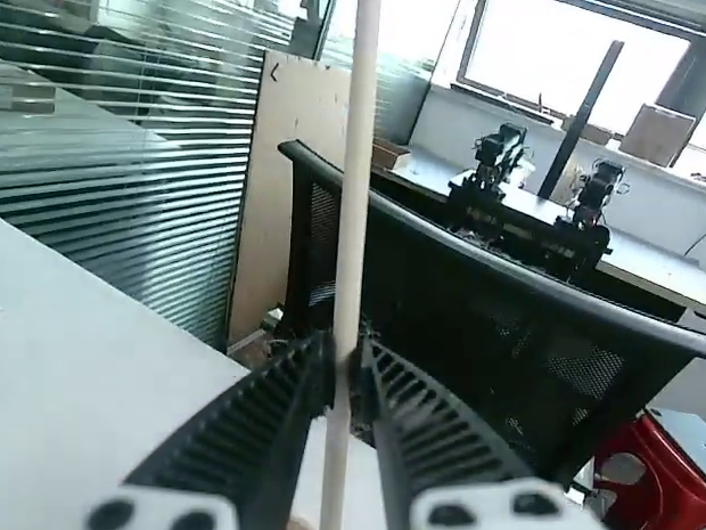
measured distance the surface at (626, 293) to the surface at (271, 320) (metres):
1.06
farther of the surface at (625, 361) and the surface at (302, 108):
surface at (302, 108)
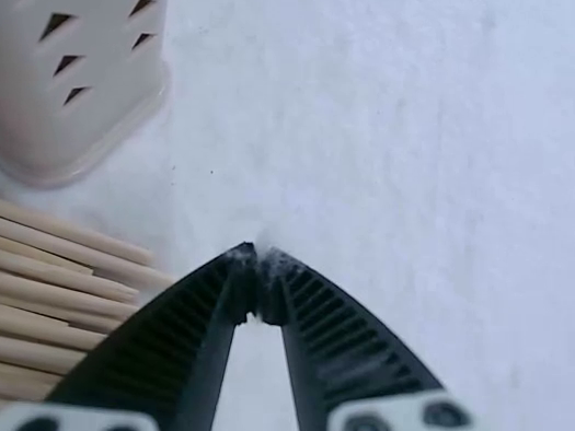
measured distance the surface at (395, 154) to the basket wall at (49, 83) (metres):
0.14
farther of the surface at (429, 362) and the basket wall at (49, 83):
surface at (429, 362)
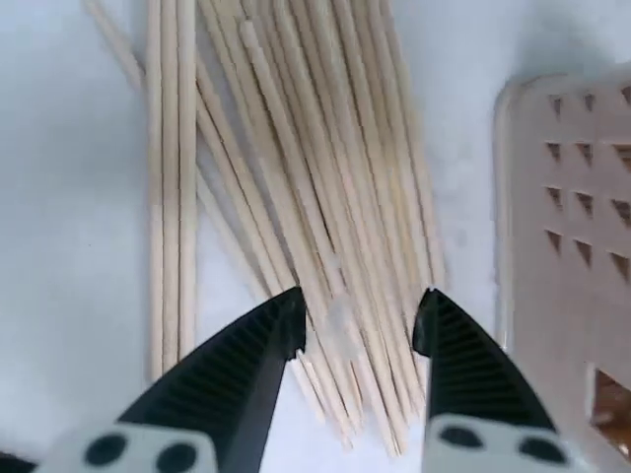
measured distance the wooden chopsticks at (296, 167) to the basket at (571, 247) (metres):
0.10
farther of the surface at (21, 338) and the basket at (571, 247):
surface at (21, 338)
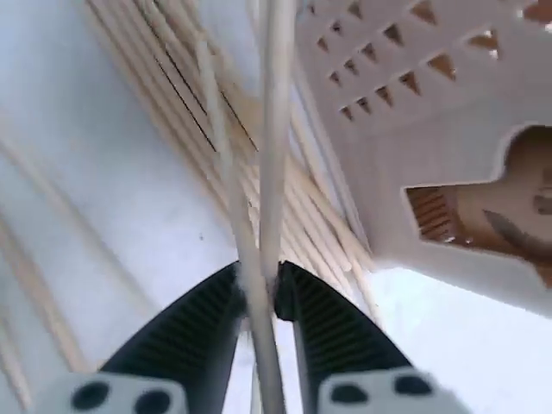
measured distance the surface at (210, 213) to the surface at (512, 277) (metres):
0.13
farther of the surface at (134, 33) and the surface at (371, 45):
surface at (134, 33)
